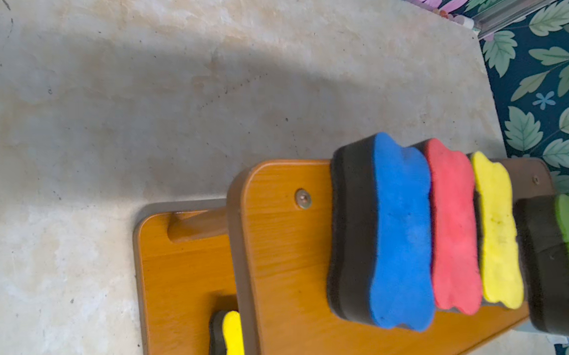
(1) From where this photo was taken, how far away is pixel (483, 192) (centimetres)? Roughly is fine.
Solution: 19
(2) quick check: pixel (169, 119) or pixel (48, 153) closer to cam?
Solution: pixel (48, 153)
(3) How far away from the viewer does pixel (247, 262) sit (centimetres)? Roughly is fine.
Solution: 12
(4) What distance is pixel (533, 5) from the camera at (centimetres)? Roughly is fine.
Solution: 69
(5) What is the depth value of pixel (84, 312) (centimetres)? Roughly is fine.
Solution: 20
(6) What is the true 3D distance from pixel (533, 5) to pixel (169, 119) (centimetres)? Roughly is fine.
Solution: 70
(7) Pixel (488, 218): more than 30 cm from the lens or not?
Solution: nope
